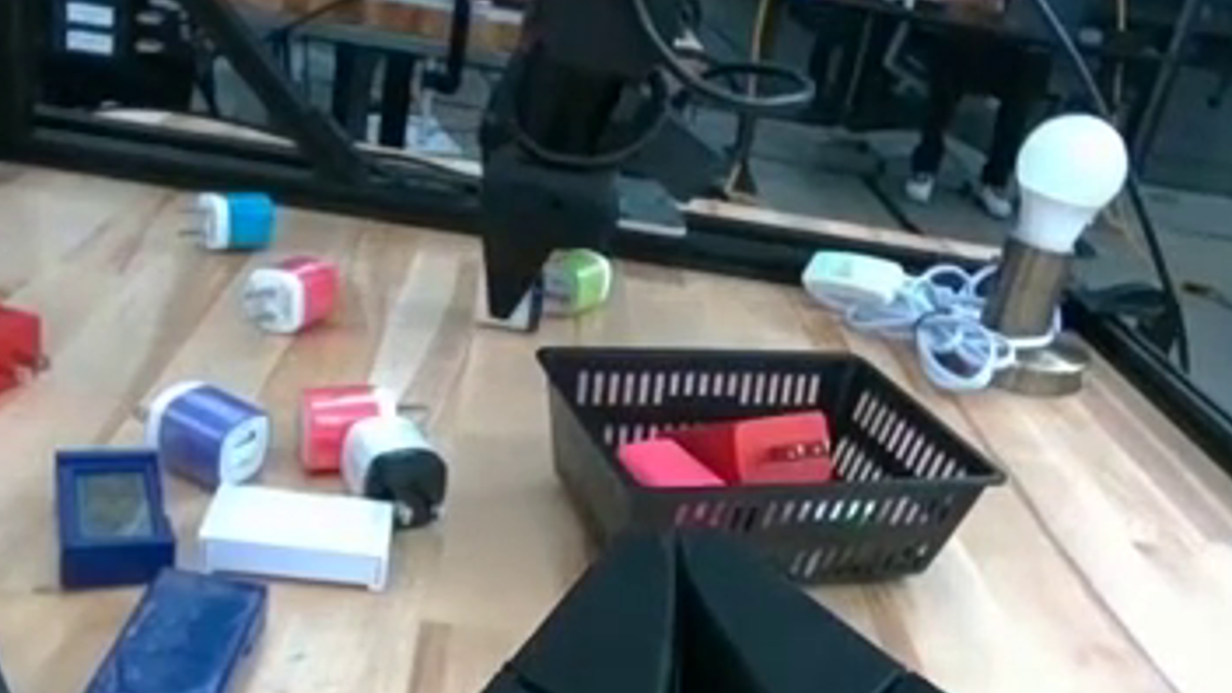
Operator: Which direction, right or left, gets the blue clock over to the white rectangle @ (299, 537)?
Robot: Right
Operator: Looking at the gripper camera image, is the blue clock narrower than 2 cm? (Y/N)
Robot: N
